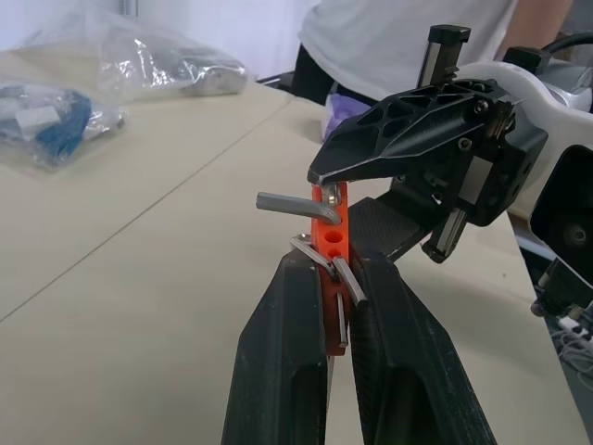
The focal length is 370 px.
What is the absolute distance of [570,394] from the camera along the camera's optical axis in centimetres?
28.8

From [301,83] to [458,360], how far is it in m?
0.907

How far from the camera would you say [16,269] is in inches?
9.84

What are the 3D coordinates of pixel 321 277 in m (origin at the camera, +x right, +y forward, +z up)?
(0.005, 0.081, -0.012)

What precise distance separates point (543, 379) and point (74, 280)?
36.6cm

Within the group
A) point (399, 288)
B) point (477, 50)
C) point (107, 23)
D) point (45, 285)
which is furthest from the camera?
point (477, 50)

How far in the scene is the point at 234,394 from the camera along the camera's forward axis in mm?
59

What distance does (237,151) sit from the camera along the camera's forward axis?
1.552 feet

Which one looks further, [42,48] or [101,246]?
[42,48]

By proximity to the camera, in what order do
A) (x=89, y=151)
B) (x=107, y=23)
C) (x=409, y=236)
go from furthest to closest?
1. (x=107, y=23)
2. (x=89, y=151)
3. (x=409, y=236)

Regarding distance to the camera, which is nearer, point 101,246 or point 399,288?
point 399,288

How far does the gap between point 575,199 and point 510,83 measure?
48mm

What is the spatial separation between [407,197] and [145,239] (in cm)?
22.5

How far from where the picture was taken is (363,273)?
0.078 m

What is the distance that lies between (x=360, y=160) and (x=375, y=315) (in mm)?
43

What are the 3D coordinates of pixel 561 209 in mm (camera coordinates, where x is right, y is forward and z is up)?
(94, 129, 6)

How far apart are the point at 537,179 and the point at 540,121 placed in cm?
2.3

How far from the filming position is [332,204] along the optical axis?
91 millimetres

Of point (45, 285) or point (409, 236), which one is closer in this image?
point (409, 236)

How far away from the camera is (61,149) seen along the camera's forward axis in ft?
1.146

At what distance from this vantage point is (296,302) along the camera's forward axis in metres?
0.068

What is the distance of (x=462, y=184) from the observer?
5.64 inches

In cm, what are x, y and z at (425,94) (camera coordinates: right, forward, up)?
(4.0, 11.4, 4.1)
